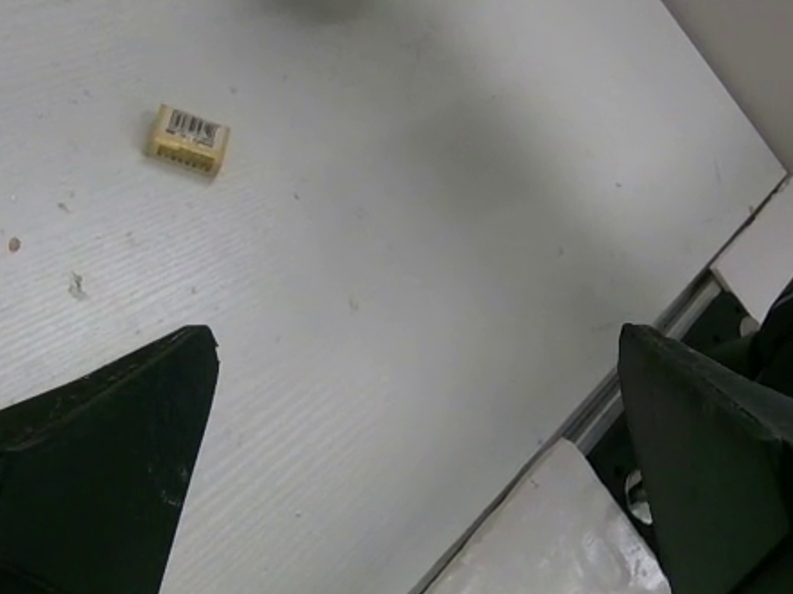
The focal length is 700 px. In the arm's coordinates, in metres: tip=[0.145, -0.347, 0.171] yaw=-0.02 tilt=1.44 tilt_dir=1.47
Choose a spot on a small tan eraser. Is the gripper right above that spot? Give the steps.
Small tan eraser: pixel (189, 140)
Spot straight below the gripper: (209, 486)
Error right in the image ≈ -0.037 m
Error up in the image ≈ 0.142 m
Image right, in the arm's axes = (cos(yaw), sin(yaw)) = (cos(-0.02), sin(-0.02)) = (1.000, -0.020)
Image up, in the arm's axes = (-sin(yaw), cos(yaw)) = (0.020, 1.000)
Move = error right × image right + error up × image up = -0.037 × (1.000, -0.020) + 0.142 × (0.020, 1.000) = (-0.034, 0.143) m
Goal = tip + move = (0.145, -0.347) + (-0.034, 0.143) = (0.111, -0.204) m
Distance to move = √((-0.034)² + 0.143²) = 0.147 m
Lined up (within 0.02 m)? 0.147 ≥ 0.02, so no
